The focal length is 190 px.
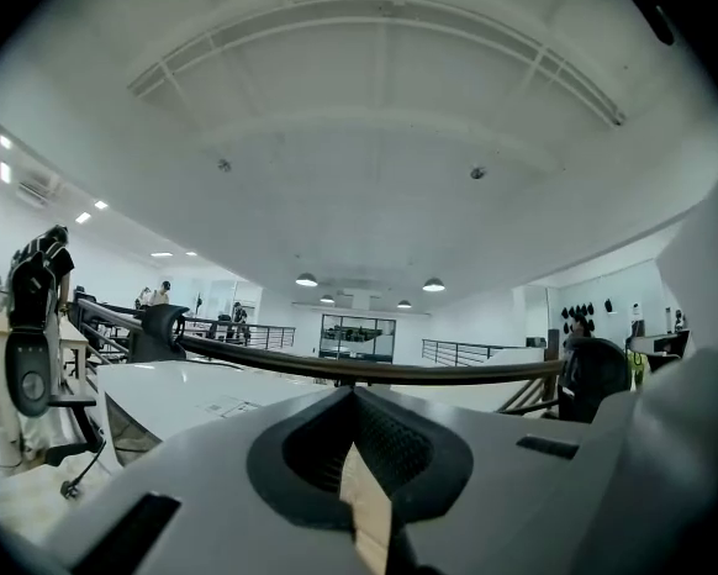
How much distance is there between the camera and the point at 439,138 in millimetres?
1933

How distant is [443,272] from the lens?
515.1 centimetres

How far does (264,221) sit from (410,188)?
9.510 feet

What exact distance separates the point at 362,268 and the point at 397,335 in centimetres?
319.0

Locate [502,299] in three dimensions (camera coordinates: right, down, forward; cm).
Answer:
(319.7, 22.6, 360.6)

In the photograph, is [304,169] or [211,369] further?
[304,169]

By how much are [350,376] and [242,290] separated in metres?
5.672

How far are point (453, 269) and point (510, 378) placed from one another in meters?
4.685

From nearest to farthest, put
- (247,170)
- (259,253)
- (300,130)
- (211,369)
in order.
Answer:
1. (211,369)
2. (300,130)
3. (247,170)
4. (259,253)

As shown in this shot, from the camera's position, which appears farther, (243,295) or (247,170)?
(243,295)

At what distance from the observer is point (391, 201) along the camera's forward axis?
3057mm

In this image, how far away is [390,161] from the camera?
7.685 ft

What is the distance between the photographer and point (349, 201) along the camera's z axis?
10.219 feet

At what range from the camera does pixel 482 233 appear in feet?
11.329

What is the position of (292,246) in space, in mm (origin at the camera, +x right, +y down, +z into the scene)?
(-1629, -1042, 4425)

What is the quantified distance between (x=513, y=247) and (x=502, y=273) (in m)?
0.635

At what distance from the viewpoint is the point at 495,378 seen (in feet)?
2.179

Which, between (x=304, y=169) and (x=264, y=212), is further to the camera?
(x=264, y=212)

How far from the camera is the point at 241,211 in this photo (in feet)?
9.738

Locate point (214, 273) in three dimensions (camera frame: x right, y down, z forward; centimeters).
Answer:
(-450.3, -49.5, 488.9)

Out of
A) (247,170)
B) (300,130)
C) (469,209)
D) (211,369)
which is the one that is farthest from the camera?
(469,209)

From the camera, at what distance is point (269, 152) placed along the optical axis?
2.136 metres

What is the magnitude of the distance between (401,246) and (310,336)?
4.829 m
